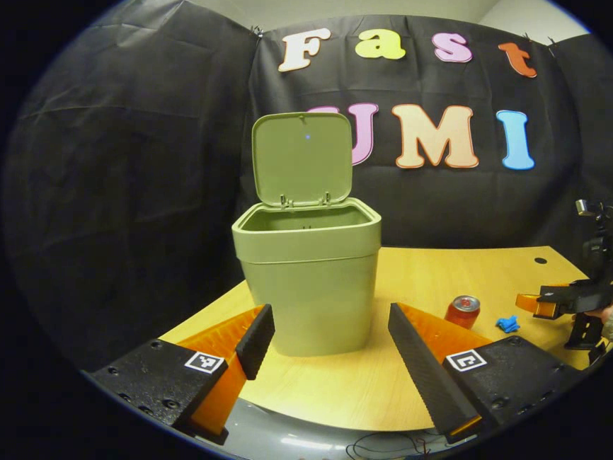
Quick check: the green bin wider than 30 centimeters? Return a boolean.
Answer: False
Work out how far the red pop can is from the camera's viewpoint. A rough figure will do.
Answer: 29 centimeters
